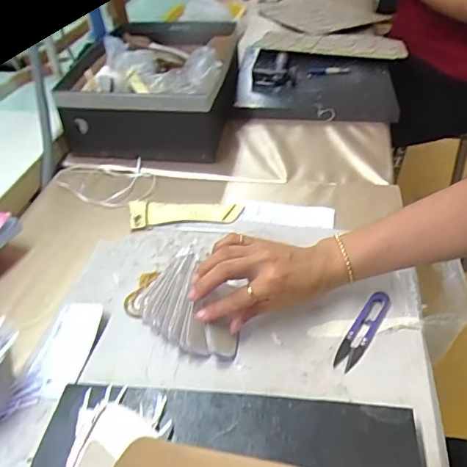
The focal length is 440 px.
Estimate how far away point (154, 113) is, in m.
0.75
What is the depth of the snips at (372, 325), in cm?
44.7
